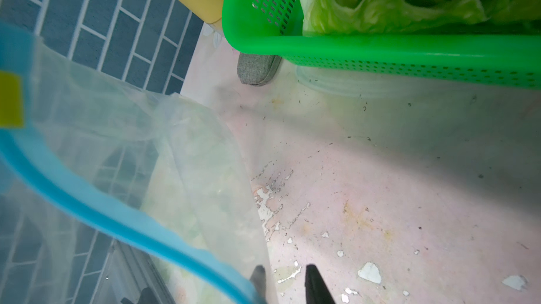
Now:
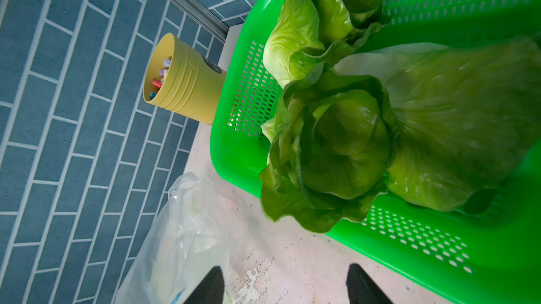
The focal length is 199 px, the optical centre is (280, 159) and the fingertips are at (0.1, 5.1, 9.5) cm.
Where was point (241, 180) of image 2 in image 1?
[268, 41]
